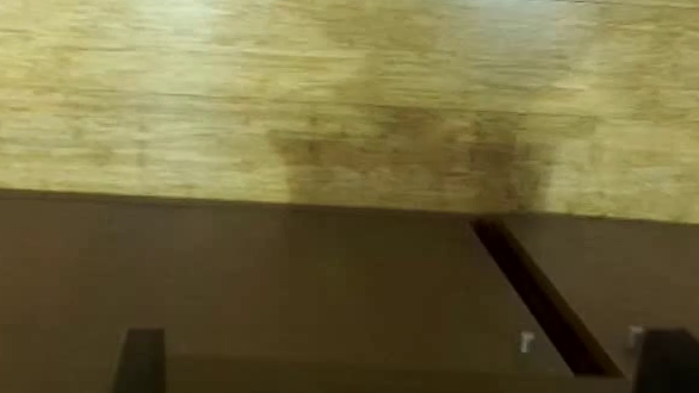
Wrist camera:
point x=373, y=275 camera range (cm): 92.9
sensor-to-point x=345, y=324 distance (cm): 80.6
viewer distance to point x=387, y=131 (cm): 112.4
point x=531, y=44 depth beyond point x=246, y=287 (cm): 25.0
dist point x=531, y=44 to point x=246, y=287 (cm): 48.7
